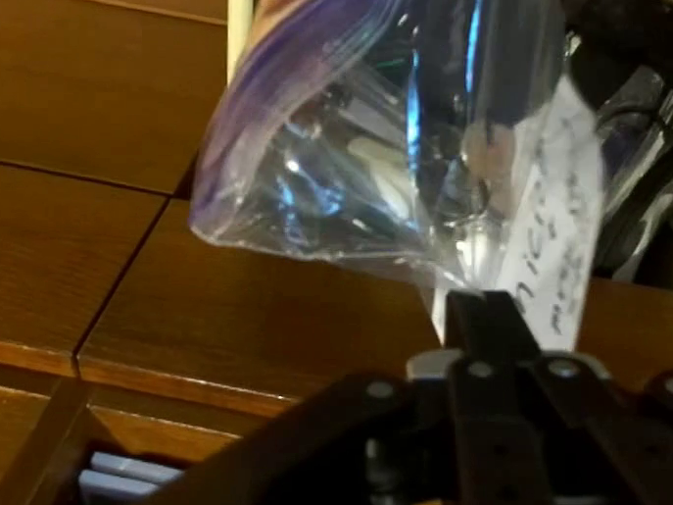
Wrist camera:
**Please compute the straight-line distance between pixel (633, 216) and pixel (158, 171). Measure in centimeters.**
roughly 27.1 cm

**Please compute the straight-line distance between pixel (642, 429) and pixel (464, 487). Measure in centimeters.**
roughly 3.0 cm

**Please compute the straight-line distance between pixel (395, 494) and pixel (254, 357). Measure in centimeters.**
roughly 21.1 cm

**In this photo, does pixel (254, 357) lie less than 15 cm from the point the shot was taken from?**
no

